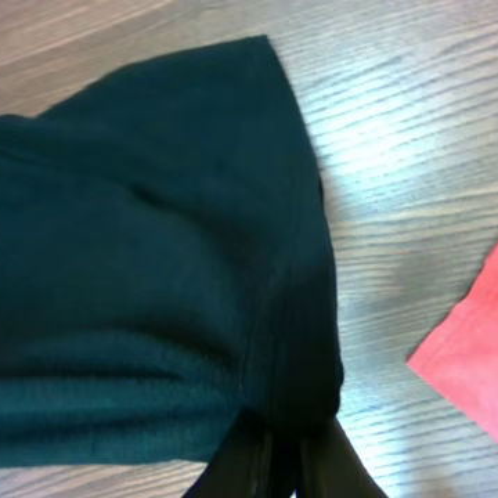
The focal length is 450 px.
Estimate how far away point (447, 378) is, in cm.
37.0
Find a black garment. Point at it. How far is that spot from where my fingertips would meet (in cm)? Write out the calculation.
Where the fingertips would meet: pixel (284, 412), depth: about 9.5 cm
Black garment: pixel (90, 264), depth: about 40.4 cm
Ahead = object depth - fingertip depth = 40.4 - 9.5 = 30.9 cm
Right of the fingertips: about -17.5 cm
Down from the fingertips: about -1.9 cm
Distance = sqrt(ahead^2 + right^2 + down^2) = sqrt(30.9^2 + (-17.5)^2 + (-1.9)^2) = 35.6 cm
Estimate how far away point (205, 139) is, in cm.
38.6
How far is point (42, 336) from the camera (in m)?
0.41
